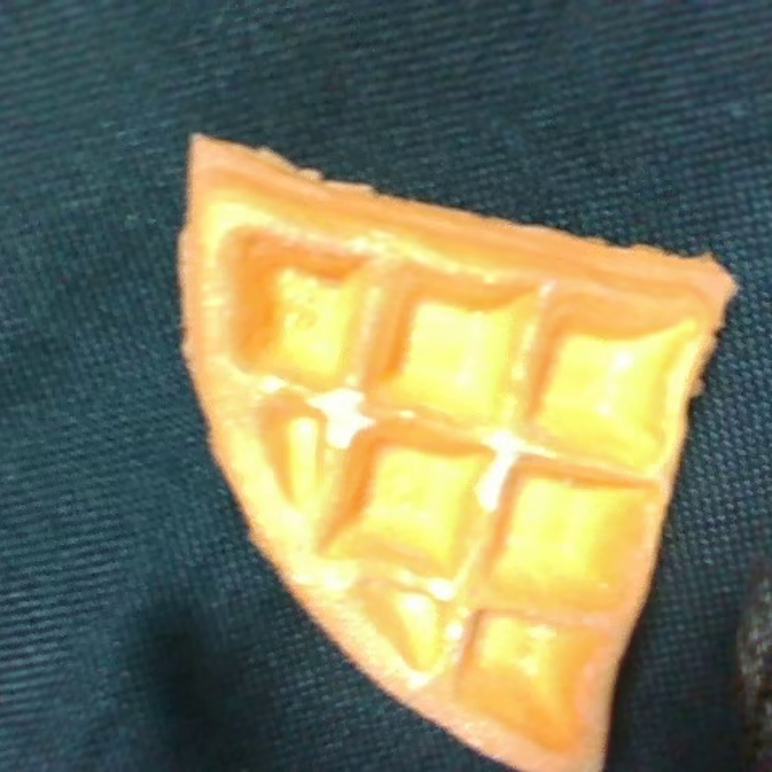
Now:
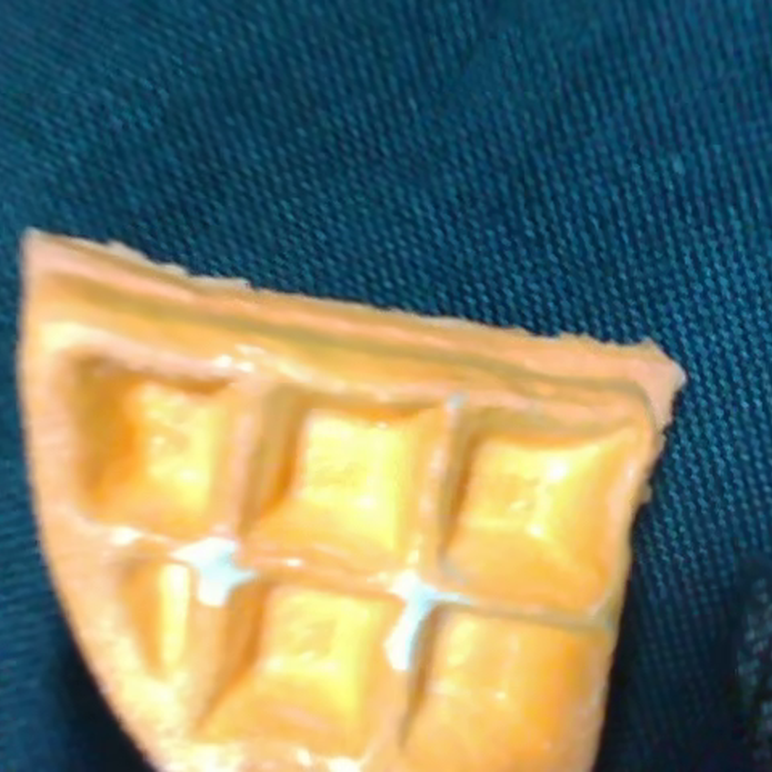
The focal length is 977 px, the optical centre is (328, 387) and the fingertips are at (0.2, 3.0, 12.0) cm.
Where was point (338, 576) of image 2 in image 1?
[442, 428]
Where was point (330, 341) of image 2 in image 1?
[442, 235]
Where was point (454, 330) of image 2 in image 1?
[544, 236]
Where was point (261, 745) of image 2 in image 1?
[373, 563]
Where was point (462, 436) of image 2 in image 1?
[550, 319]
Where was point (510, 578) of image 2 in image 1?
[583, 442]
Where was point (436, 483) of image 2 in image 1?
[528, 354]
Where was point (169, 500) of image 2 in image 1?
[302, 364]
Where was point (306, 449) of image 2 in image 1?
[413, 332]
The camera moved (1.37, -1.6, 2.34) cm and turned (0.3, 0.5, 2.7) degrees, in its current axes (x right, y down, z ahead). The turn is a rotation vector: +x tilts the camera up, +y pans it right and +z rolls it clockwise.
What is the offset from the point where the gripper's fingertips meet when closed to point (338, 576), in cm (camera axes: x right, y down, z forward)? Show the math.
In image 1: (442, 428)
Lens distortion: small
Without the rotation = (442, 428) rotated by (-0.3, -0.5, -2.7) degrees = (435, 428)
Parallax in y = 428 − 576 = -148 px
Pixels from centre = 428 − 387 = 41 px
Depth = (focal length × move down − pixels from centre × move ahead) ÷ parallax = (977 × (-1.6) − 41 × 2.34) ÷ (-148) = (-1563.2 − 95.94) ÷ (-148) = -1659.14 ÷ (-148) = 11.2 cm
Right of the camera = (x − centre x) × depth ÷ focal length = (338 − 328) × 11.2 ÷ 977 = 0.1 cm
Down from the camera = (y − centre y) × depth ÷ focal length = (576 − 387) × 11.2 ÷ 977 = 2.2 cm
From the fingertips = (right, down, depth) − fingertips = (0.1, 2.2, 11.2) − (0.2, 3.0, 12.0) = (-0.1, -0.8, -0.8) cm
Between the fingers? maybe
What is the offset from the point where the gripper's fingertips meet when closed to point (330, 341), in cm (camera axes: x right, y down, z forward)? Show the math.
In image 1: (442, 235)
Lens distortion: small
Without the rotation = (442, 235) rotated by (-0.3, -0.5, -2.7) degrees = (426, 235)
Parallax in y = 235 − 341 = -106 px
Pixels from centre = 235 − 387 = -152 px
Depth = (focal length × move down − pixels from centre × move ahead) ÷ parallax = (977 × (-1.6) − (-152) × 2.34) ÷ (-106) = (-1563.2 − (-355.68)) ÷ (-106) = -1207.52 ÷ (-106) = 11.4 cm
Right of the camera = (x − centre x) × depth ÷ focal length = (330 − 328) × 11.4 ÷ 977 = 0.0 cm
Down from the camera = (y − centre y) × depth ÷ focal length = (341 − 387) × 11.4 ÷ 977 = -0.5 cm
From the fingertips = (right, down, depth) − fingertips = (0.0, -0.5, 11.4) − (0.2, 3.0, 12.0) = (-0.2, -3.5, -0.6) cm
Between the fingers? no
